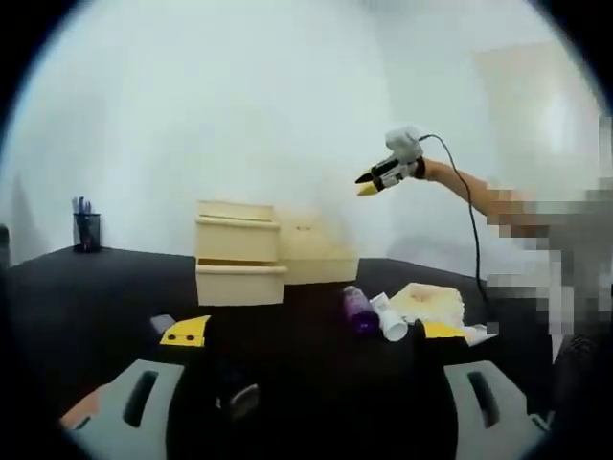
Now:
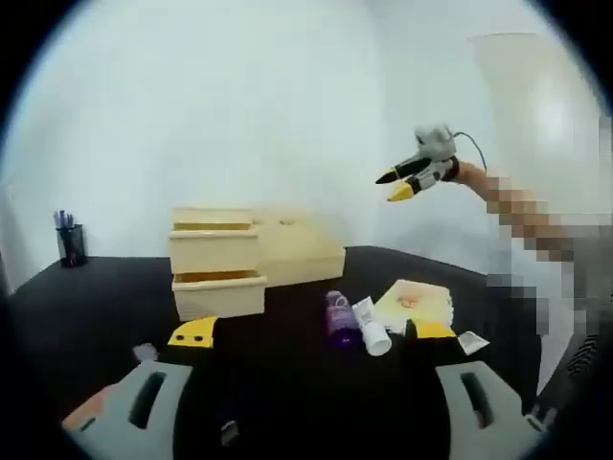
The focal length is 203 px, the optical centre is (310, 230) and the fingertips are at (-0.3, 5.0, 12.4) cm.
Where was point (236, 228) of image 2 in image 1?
[258, 220]
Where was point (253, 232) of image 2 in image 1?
[275, 224]
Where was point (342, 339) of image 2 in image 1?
[360, 324]
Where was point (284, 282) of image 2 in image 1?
[301, 281]
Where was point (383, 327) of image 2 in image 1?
[399, 314]
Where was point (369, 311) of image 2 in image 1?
[384, 303]
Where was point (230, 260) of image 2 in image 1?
[252, 249]
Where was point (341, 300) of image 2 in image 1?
[357, 292]
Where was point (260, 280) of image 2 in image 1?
[281, 269]
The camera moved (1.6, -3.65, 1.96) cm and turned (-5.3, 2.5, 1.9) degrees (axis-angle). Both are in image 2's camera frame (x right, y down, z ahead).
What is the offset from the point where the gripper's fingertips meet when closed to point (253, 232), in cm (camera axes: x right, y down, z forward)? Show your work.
Same point in image 1: (275, 224)
Lens distortion: small
Without the rotation = (275, 224) rotated by (5.3, -2.5, -1.9) degrees = (265, 206)
Disparity in y = 206 - 232 = -26 px
Pixels from centre = 206 - 230 = -24 px
Depth = (focal length × move down - pixels from centre × move ahead) / disparity = (203 × (-3.65) - (-24) × 1.96) / (-26) = (-740.95 - (-47.04)) / (-26) = -693.91 / (-26) = 26.7 cm
Right of the camera ≈ -7.7 cm
Down from the camera ≈ 0.3 cm
Offset = (right, down, depth) - fingertips = (-7.7, 0.3, 26.7) - (-0.3, 5.0, 12.4) = (-7.4, -4.7, 14.3) cm
Between the fingers? no
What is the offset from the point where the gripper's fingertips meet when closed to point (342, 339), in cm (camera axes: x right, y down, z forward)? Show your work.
Same point in image 1: (360, 324)
Lens distortion: too large to triangulate
Depth by eye ≈ 20.7 cm
Right of the camera ≈ 3.6 cm
Down from the camera ≈ 12.6 cm
Offset = (right, down, depth) - fingertips = (3.6, 12.6, 20.7) - (-0.3, 5.0, 12.4) = (3.9, 7.6, 8.3) cm
Between the fingers? no
